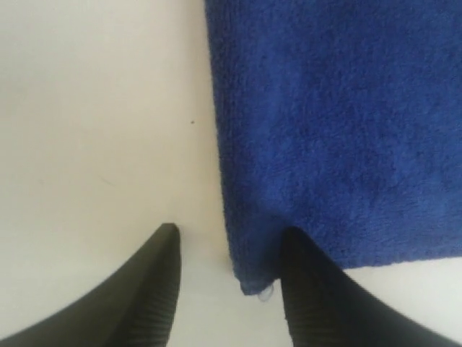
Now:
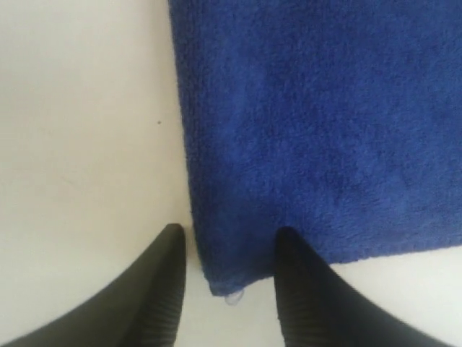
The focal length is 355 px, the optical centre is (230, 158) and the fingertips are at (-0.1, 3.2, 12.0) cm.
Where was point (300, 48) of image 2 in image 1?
[337, 45]
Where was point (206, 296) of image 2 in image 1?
[238, 294]
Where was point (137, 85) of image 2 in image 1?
[171, 85]
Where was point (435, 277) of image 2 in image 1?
out of view
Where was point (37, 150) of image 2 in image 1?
[73, 149]
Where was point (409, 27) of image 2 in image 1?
[451, 22]
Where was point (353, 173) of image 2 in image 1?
[390, 174]
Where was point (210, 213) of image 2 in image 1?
[243, 214]
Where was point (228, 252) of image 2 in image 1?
[261, 252]
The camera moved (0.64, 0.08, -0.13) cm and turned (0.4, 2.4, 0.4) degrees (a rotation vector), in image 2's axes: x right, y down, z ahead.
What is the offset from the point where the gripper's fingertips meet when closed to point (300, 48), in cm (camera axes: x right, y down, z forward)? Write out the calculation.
In image 1: (337, 45)
Lens distortion: small
Without the rotation = (337, 45) rotated by (-0.4, -2.4, -0.4) degrees = (320, 48)
Parallax in x = 320 - 300 = 20 px
Pixels from centre = 320 - 230 = 90 px
Depth = (focal length · move right - pixels from centre · move ahead) / parallax = (355 · 0.64 - 90 · (-0.13)) / 20 = (227.2 - (-11.7)) / 20 = 238.9 / 20 = 11.9 cm
Right of the camera = (x - centre x) · depth / focal length = (300 - 230) · 11.9 / 355 = 2.3 cm
Down from the camera = (y - centre y) · depth / focal length = (48 - 158) · 11.9 / 355 = -3.7 cm
From the fingertips = (right, down, depth) - fingertips = (2.3, -3.7, 11.9) - (-0.1, 3.2, 12.0) = (2.4, -6.9, -0.1) cm
Between the fingers? no
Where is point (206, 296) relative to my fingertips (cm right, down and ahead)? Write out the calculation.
In image 1: (238, 294)
Lens distortion: small
Without the rotation = (238, 294) rotated by (-0.4, -2.4, -0.4) degrees = (224, 297)
Parallax in x = 224 - 206 = 18 px
Pixels from centre = 224 - 230 = -6 px
Depth = (focal length · move right - pixels from centre · move ahead) / parallax = (355 · 0.64 - (-6) · (-0.13)) / 18 = (227.2 - 0.78) / 18 = 226.42 / 18 = 12.6 cm
Right of the camera = (x - centre x) · depth / focal length = (206 - 230) · 12.6 / 355 = -0.9 cm
Down from the camera = (y - centre y) · depth / focal length = (296 - 158) · 12.6 / 355 = 4.9 cm
From the fingertips = (right, down, depth) - fingertips = (-0.9, 4.9, 12.6) - (-0.1, 3.2, 12.0) = (-0.8, 1.7, 0.6) cm
Between the fingers? maybe
